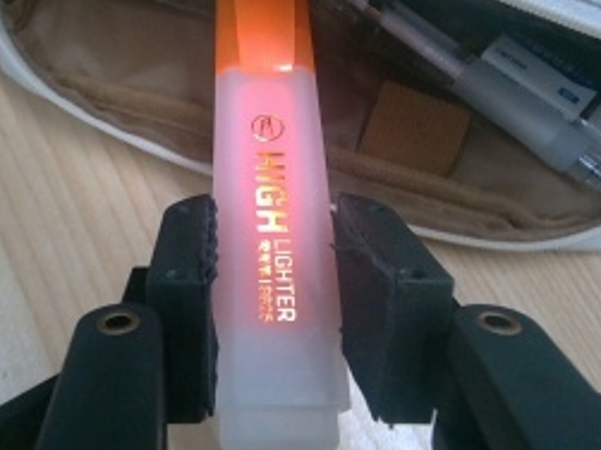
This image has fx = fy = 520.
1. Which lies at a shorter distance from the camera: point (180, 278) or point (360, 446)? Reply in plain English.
Looking at point (180, 278) and point (360, 446), what sits nearer the lens is point (180, 278).
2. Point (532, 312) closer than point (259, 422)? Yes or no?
no
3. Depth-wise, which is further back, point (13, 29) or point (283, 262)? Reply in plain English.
Between point (13, 29) and point (283, 262), the one lying at greater depth is point (13, 29).
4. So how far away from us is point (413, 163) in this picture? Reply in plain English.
From the viewpoint of this photo, point (413, 163) is 6.0 inches away.
